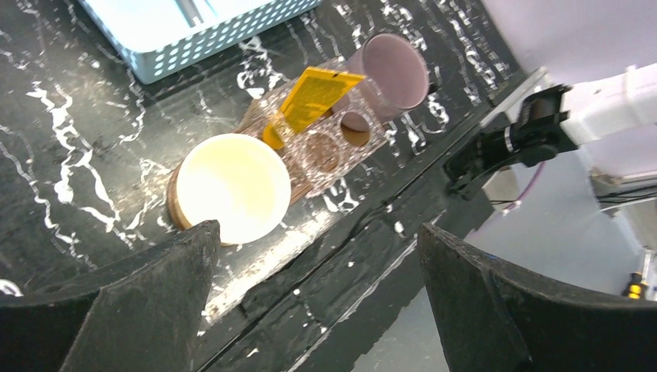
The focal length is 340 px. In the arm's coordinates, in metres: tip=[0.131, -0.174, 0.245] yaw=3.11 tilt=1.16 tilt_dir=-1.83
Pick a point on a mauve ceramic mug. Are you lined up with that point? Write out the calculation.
Mauve ceramic mug: at (386, 60)
Going straight down, the gripper lands at: (253, 242)
Gap right in the image ≈ 0.161 m
Gap up in the image ≈ 0.219 m
Image right, in the arm's axes = (cos(yaw), sin(yaw)) = (cos(3.11), sin(3.11)) = (-1.000, 0.032)
Image up, in the arm's axes = (-sin(yaw), cos(yaw)) = (-0.032, -1.000)
Move = gap right × image right + gap up × image up = 0.161 × (-1.000, 0.032) + 0.219 × (-0.032, -1.000) = (-0.168, -0.214) m
Goal = tip + move = (0.131, -0.174) + (-0.168, -0.214) = (-0.037, -0.388) m
Distance to move = √((-0.168)² + (-0.214)²) = 0.272 m
Lined up (within 0.02 m)? 0.272 ≥ 0.02, so no
